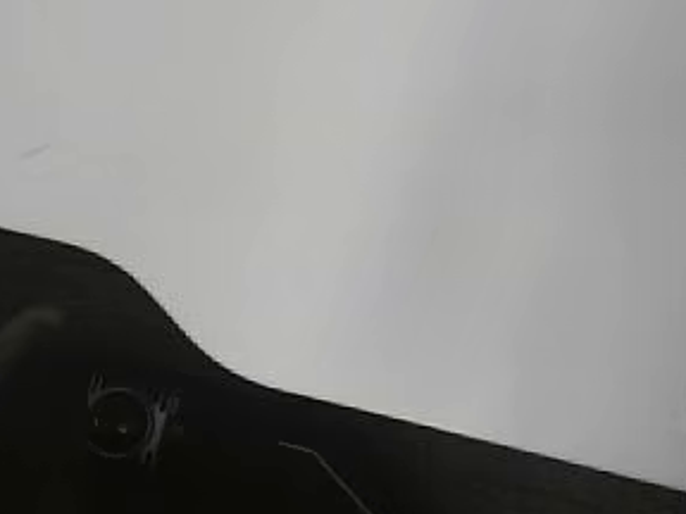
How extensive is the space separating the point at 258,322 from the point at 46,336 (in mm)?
215

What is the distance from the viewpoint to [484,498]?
94.5 centimetres

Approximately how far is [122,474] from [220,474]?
0.239ft

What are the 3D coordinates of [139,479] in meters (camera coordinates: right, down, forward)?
(-0.150, 0.163, 0.899)

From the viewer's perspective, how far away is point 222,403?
899 millimetres

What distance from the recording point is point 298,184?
0.327m

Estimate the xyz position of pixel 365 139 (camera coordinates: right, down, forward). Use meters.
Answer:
(0.006, -0.033, 0.326)

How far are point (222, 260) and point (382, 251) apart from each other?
4.5 cm

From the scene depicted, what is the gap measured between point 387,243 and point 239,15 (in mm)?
79

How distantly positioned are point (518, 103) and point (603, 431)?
0.299 ft

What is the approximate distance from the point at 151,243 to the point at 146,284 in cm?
1.1

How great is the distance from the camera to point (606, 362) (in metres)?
0.314

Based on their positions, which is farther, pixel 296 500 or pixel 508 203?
pixel 296 500

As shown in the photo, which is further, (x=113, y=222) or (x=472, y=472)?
(x=472, y=472)

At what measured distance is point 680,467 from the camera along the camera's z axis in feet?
1.016

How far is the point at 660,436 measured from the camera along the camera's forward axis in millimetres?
311

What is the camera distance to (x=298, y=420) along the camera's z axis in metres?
0.891

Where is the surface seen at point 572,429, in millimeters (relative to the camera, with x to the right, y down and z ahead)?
(61, 45, 314)

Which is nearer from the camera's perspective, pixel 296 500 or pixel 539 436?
pixel 539 436

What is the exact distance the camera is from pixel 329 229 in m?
0.326

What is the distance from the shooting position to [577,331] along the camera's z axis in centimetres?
31.5
